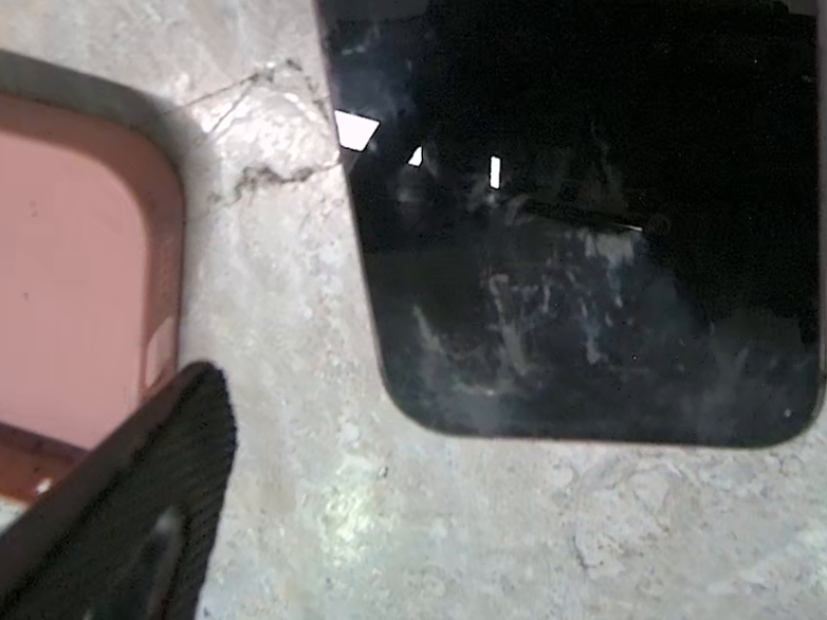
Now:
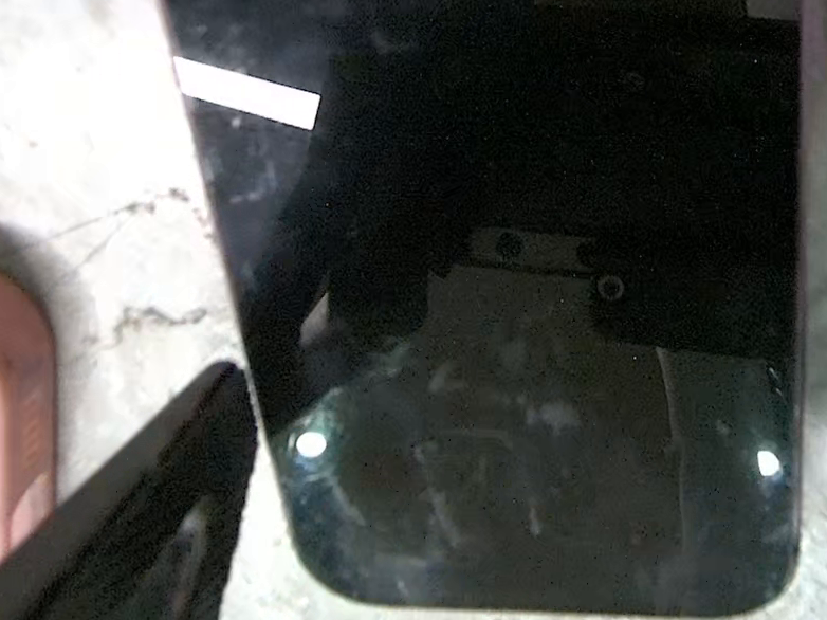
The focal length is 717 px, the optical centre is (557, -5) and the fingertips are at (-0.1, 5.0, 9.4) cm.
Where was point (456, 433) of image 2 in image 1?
[524, 266]
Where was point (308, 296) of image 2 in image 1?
[400, 153]
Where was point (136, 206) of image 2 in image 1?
[258, 76]
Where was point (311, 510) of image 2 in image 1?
[398, 341]
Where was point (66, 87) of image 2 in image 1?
out of view
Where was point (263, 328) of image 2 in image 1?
[364, 170]
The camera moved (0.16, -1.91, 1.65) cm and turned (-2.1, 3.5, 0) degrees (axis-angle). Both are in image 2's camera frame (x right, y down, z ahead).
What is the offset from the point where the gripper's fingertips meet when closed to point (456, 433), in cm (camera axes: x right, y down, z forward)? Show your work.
Same point in image 1: (524, 266)
Lens distortion: small
Without the rotation = (524, 266) rotated by (2.1, -3.5, 0) degrees = (481, 238)
Shift in y = 238 - 433 = -195 px
Pixels from centre = 238 - (-5) = 243 px
Depth = (focal length * move down - pixels from centre * move ahead) / shift = (717 * (-1.91) - 243 * 1.65) / (-195) = (-1369.47 - 400.95) / (-195) = -1770.42 / (-195) = 9.1 cm
Right of the camera: about -1.3 cm
Down from the camera: about 5.2 cm
From the fingertips = (right, down, depth) - fingertips = (-1.3, 5.2, 9.1) - (-0.1, 5.0, 9.4) = (-1.2, 0.2, -0.3) cm
Between the fingers? yes
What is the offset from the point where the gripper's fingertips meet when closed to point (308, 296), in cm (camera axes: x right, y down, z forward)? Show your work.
Same point in image 1: (400, 153)
Lens distortion: small
Without the rotation = (400, 153) rotated by (2.1, -3.5, 0) degrees = (355, 128)
Shift in y = 128 - 296 = -168 px
Pixels from centre = 128 - (-5) = 133 px
Depth = (focal length * move down - pixels from centre * move ahead) / shift = (717 * (-1.91) - 133 * 1.65) / (-168) = (-1369.47 - 219.45) / (-168) = -1588.92 / (-168) = 9.5 cm
Right of the camera: about -3.3 cm
Down from the camera: about 3.7 cm
From the fingertips = (right, down, depth) - fingertips = (-3.3, 3.7, 9.5) - (-0.1, 5.0, 9.4) = (-3.2, -1.3, 0.1) cm
Between the fingers? maybe
